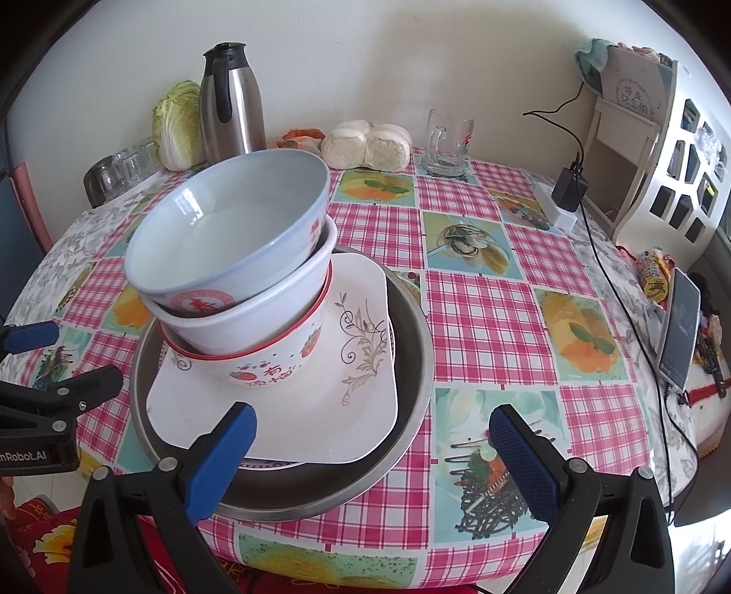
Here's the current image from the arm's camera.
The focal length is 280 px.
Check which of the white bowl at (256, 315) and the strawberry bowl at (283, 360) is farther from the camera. the strawberry bowl
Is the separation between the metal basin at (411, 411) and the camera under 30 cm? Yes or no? yes
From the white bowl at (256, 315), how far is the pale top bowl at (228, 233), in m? 0.067 m
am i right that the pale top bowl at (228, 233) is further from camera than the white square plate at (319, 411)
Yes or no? no
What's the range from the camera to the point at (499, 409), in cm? 9.7 cm
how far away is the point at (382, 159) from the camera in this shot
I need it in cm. 41.3 cm
